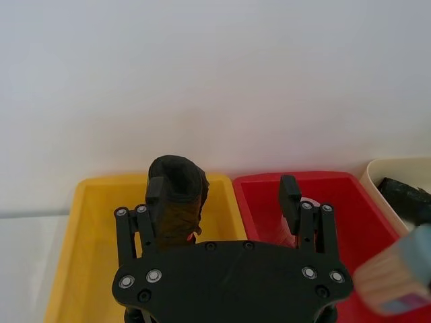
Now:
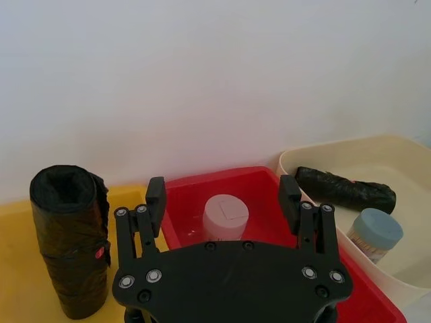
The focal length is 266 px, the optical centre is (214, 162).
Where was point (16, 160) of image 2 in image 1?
[126, 139]
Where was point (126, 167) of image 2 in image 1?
[215, 156]
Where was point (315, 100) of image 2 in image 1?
[424, 109]
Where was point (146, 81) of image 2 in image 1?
[250, 78]
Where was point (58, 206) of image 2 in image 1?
[172, 195]
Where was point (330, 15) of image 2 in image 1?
out of view
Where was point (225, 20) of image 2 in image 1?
[344, 21]
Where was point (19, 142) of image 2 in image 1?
[132, 124]
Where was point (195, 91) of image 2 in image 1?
[295, 92]
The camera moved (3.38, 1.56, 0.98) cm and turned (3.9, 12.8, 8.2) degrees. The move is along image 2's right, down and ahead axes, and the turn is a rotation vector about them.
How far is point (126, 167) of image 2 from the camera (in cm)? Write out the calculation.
Match in image 1: (215, 156)
Lens distortion: small
Corrected for the turn = (215, 156) rotated by (-3.9, -12.8, -8.2) degrees = (155, 178)
Shift in x = 155 - 126 = 29 px
Pixels from centre = 155 - 214 = -59 px
Depth = (focal length * move right - pixels from centre * move ahead) / shift = (266 * 3.38 - (-59) * 0.98) / 29 = (899.08 - (-57.82)) / 29 = 956.9 / 29 = 33.0 cm
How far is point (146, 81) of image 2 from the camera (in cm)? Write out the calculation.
Match in image 1: (250, 78)
Lens distortion: small
Corrected for the turn = (250, 78) rotated by (-3.9, -12.8, -8.2) degrees = (180, 98)
Shift in x = 180 - 146 = 34 px
Pixels from centre = 180 - 214 = -34 px
Depth = (focal length * move right - pixels from centre * move ahead) / shift = (266 * 3.38 - (-34) * 0.98) / 34 = (899.08 - (-33.32)) / 34 = 932.4 / 34 = 27.4 cm
